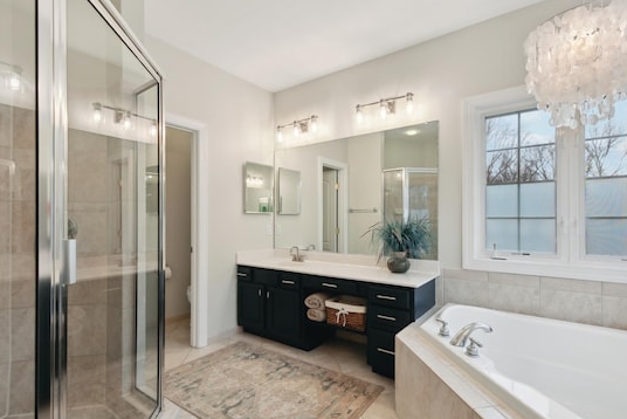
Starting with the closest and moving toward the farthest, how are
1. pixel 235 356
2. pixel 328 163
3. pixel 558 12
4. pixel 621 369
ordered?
pixel 621 369
pixel 558 12
pixel 235 356
pixel 328 163

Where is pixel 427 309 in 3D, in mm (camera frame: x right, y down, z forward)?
(915, 797, 2286)

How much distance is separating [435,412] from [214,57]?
3.31 m

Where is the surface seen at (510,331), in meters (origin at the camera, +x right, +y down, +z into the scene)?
(1.36, 0.84, 1.94)

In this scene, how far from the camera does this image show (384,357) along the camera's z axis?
217 cm

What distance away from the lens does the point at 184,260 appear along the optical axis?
3.94 m

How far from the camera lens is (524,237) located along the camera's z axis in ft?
7.28

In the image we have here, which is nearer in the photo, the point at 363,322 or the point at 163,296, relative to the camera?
the point at 163,296

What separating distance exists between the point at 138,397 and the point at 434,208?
245cm

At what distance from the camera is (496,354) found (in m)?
1.91

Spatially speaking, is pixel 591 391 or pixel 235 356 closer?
pixel 591 391

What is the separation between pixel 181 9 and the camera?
2.36 m

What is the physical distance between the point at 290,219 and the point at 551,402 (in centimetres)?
281

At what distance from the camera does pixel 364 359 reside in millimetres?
2564

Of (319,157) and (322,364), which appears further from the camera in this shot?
(319,157)

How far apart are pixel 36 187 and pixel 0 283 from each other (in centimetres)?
101

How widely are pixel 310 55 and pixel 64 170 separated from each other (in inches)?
95.3

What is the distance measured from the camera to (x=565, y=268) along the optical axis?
195cm

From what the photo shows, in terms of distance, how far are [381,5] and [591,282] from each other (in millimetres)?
2415

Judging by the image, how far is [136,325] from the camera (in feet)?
6.15

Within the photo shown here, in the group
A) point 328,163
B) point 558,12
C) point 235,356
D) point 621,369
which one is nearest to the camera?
point 621,369

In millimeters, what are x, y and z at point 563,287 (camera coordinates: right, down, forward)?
(1742, 542, 1949)

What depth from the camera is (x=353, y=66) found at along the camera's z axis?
3076 millimetres
